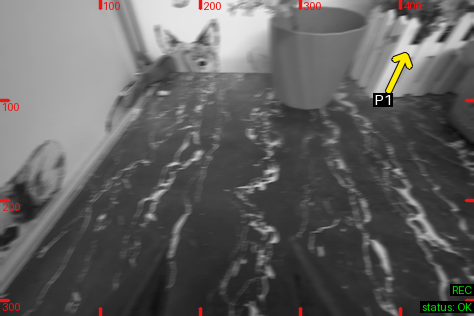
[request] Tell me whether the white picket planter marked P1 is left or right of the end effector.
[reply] right
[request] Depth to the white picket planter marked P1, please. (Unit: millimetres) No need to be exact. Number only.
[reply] 305
